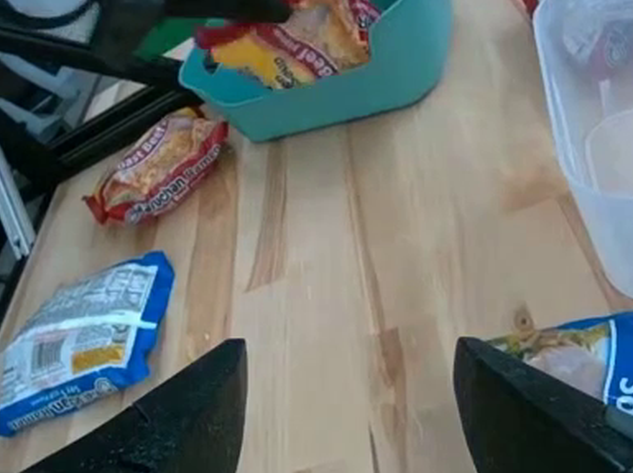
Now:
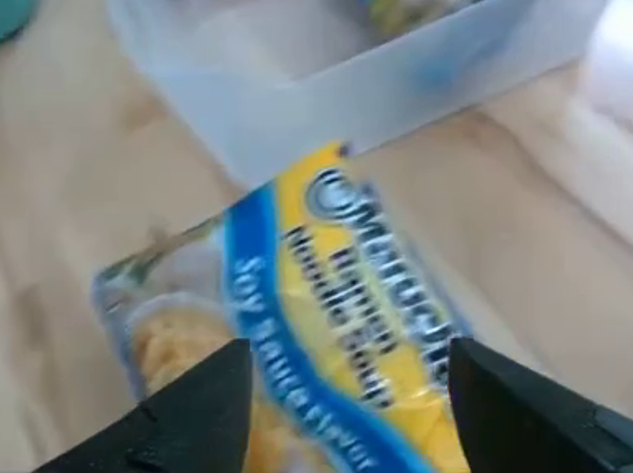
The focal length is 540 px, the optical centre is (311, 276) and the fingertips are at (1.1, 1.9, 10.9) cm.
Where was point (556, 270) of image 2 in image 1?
out of view
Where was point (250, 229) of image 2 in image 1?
out of view
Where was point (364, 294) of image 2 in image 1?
out of view
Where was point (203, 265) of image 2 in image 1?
[583, 371]
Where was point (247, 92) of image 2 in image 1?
out of view
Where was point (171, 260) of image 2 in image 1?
[551, 356]
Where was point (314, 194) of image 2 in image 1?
out of view
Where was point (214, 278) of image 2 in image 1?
[596, 388]
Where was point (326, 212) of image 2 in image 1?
out of view
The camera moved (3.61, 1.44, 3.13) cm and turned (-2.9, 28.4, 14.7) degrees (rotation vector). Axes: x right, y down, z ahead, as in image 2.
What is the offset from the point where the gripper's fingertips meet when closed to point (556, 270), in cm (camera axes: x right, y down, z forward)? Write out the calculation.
In image 1: out of view, so can't triangulate
Depth by eye ≈ 19.5 cm
Right of the camera = (x - centre x) × depth / focal length = (556 - 311) × 19.5 / 540 = 8.8 cm
Down from the camera = (y - centre y) × depth / focal length = (270 - 276) × 19.5 / 540 = -0.2 cm
From the fingertips = (right, down, depth) - fingertips = (8.8, -0.2, 19.5) - (1.1, 1.9, 10.9) = (7.7, -2.1, 8.6) cm
Between the fingers? no
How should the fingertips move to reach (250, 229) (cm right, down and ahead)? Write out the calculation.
In image 1: out of view, so can't triangulate
Depth by eye ≈ 18.4 cm
Right of the camera = (x - centre x) × depth / focal length = (250 - 311) × 18.4 / 540 = -2.1 cm
Down from the camera = (y - centre y) × depth / focal length = (229 - 276) × 18.4 / 540 = -1.6 cm
From the fingertips = (right, down, depth) - fingertips = (-2.1, -1.6, 18.4) - (1.1, 1.9, 10.9) = (-3.2, -3.5, 7.5) cm
Between the fingers? no
